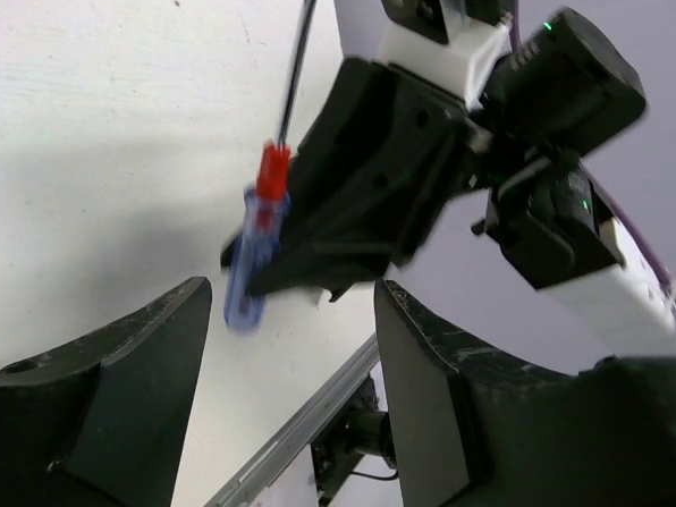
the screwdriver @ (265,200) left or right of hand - Left
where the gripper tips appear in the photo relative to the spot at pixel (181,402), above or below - Above
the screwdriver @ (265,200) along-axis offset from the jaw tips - 4.9 cm
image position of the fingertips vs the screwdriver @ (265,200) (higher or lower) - Lower
